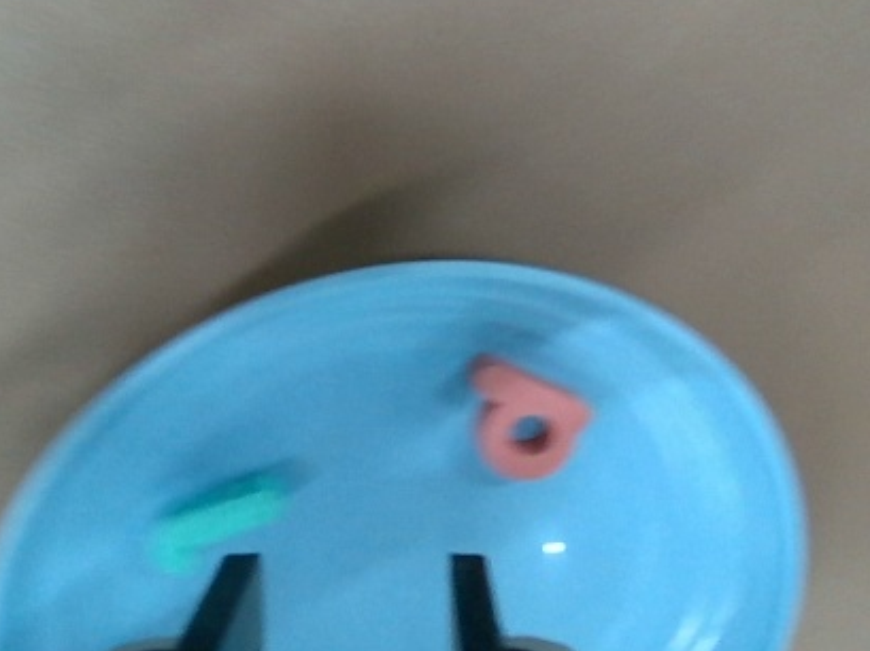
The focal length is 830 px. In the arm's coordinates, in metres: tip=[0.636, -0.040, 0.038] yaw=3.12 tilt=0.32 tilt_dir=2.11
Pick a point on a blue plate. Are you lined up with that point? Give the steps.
Blue plate: at (296, 432)
Going straight down, the gripper lands at: (334, 493)
Gap right in the image ~ -0.008 m
Gap up in the image ~ 0.017 m
Image right, in the arm's axes = (cos(yaw), sin(yaw)) = (cos(3.12), sin(3.12)) = (-1.000, 0.022)
Image up, in the arm's axes = (-sin(yaw), cos(yaw)) = (-0.022, -1.000)
Move = gap right * image right + gap up * image up = -0.008 * (-1.000, 0.022) + 0.017 * (-0.022, -1.000) = (0.008, -0.017) m
Goal = tip + move = (0.636, -0.040) + (0.008, -0.017) = (0.644, -0.057) m
Length of the move = sqrt(0.008**2 + (-0.017)**2) = 0.019 m
Lined up (within 0.02 m)? 0.019 < 0.02, so yes
